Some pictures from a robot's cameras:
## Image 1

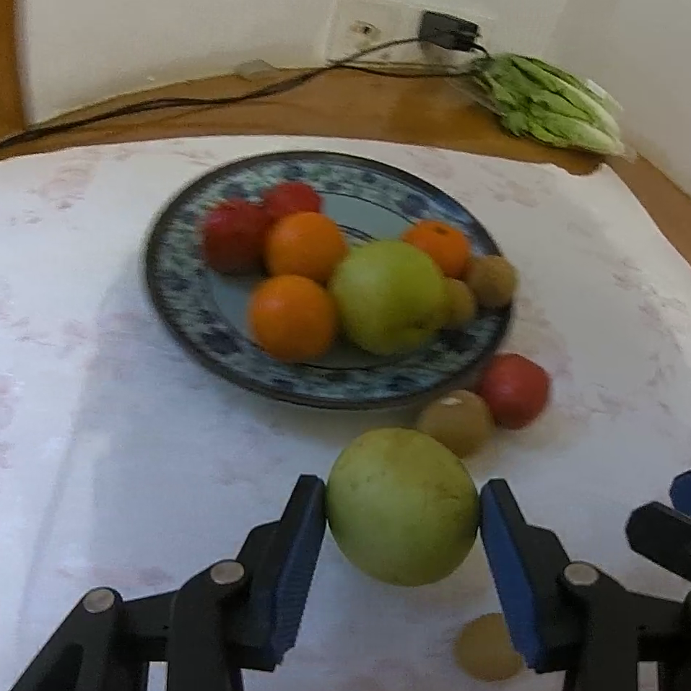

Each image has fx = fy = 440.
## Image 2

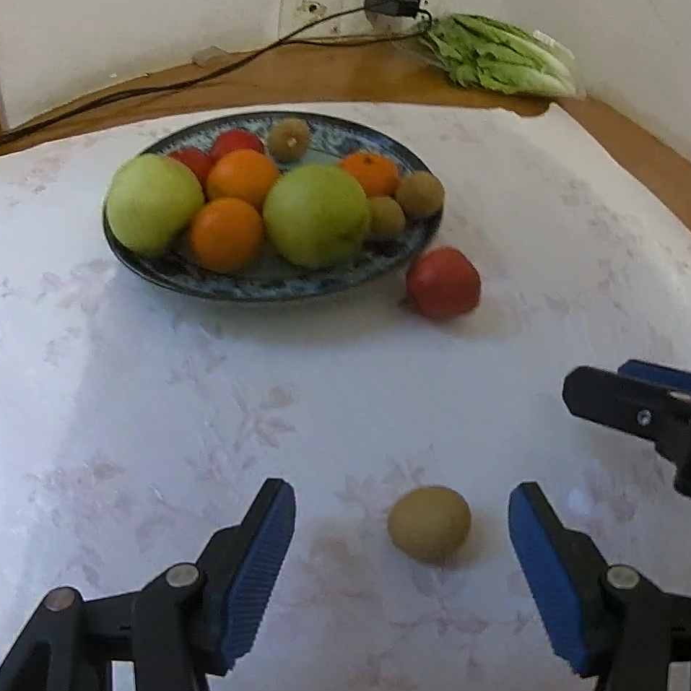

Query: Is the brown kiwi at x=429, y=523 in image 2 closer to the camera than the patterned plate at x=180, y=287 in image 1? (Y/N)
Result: Y
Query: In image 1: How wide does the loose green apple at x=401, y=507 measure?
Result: Approximately 0.040 m
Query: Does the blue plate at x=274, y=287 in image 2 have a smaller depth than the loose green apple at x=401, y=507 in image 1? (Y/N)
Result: N
